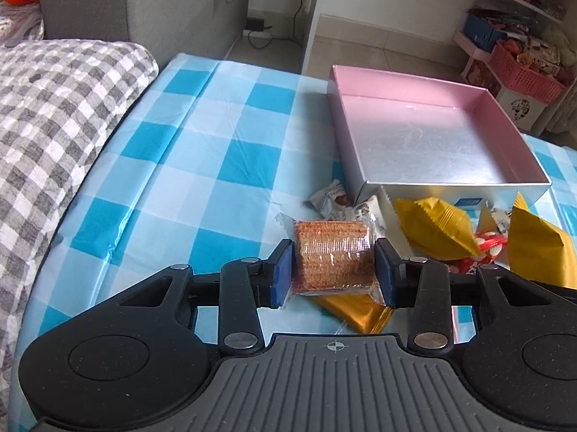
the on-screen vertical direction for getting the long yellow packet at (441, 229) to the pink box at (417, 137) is up
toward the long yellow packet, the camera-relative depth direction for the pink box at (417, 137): closer
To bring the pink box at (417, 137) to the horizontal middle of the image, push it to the left.
